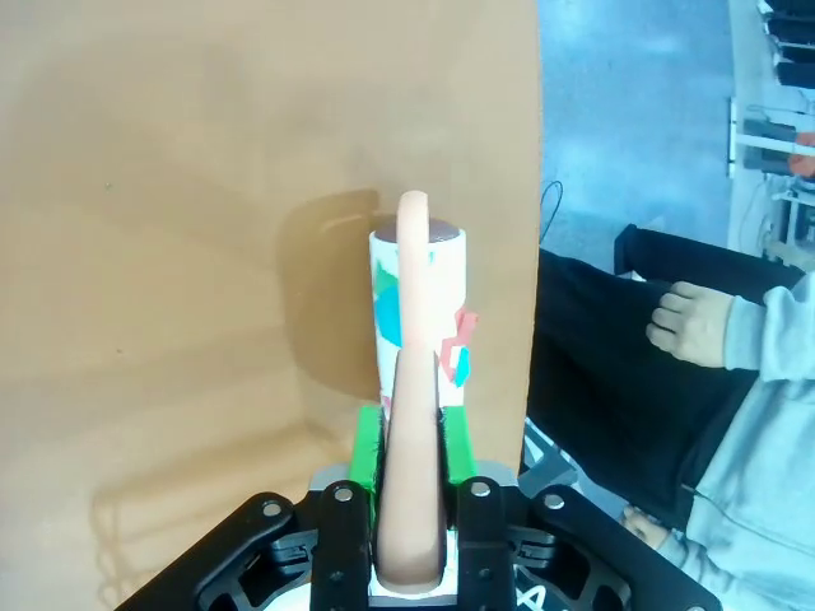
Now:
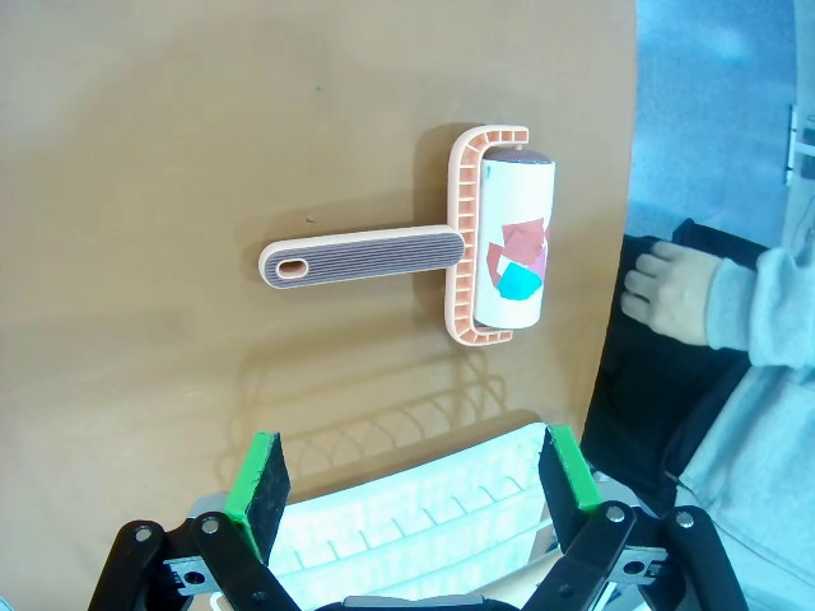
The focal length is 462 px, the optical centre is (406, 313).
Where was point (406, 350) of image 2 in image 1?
[273, 471]
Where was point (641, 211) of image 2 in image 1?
[579, 223]
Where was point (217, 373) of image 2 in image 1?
[69, 514]
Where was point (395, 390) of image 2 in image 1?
hidden
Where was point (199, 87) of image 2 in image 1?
out of view
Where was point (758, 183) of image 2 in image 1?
[700, 180]
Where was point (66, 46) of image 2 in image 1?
out of view
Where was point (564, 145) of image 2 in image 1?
[447, 204]
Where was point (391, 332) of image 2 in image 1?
[250, 456]
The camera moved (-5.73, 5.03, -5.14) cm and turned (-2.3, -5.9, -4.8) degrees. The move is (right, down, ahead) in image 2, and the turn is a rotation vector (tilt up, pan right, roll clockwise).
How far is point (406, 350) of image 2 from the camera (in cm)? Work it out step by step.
Same point in image 1: (273, 471)
Lens distortion: too large to triangulate
Depth by eye ≈ 30.9 cm
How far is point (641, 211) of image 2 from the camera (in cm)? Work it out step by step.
Same point in image 1: (579, 223)
Lens distortion: too large to triangulate
Depth by eye ≈ 155.6 cm
